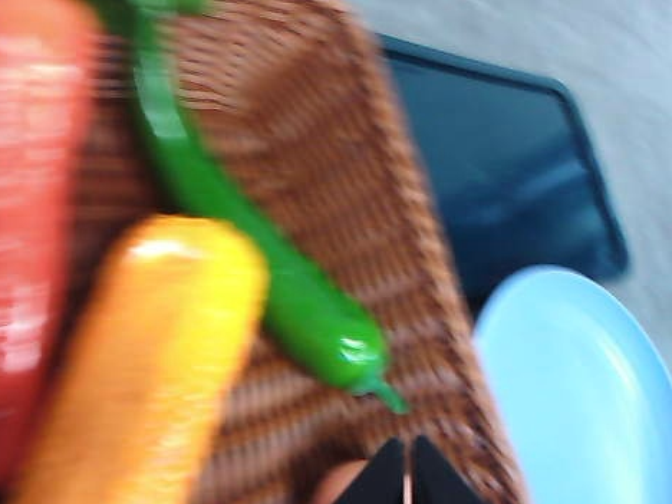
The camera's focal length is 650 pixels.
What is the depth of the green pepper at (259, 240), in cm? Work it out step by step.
True size ≈ 14.2 cm
Endpoints: (132, 62), (368, 392)
Size in the image = sqrt((368 - 132)^2 + (392 - 62)^2) = 406 px
Distance from the camera = focal length * true size / size in the image = 650 * 14.2 / 406 = 22.7 cm
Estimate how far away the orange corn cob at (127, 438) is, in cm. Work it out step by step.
True size ≈ 4.2 cm
Endpoints: (49, 407), (198, 467)
Size in the image = sqrt((198 - 49)^2 + (467 - 407)^2) = 161 px
Distance from the camera = focal length * true size / size in the image = 650 * 4.2 / 161 = 17.0 cm
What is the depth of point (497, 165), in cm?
42.6
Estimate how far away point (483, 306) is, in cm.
36.8
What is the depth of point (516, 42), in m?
0.503
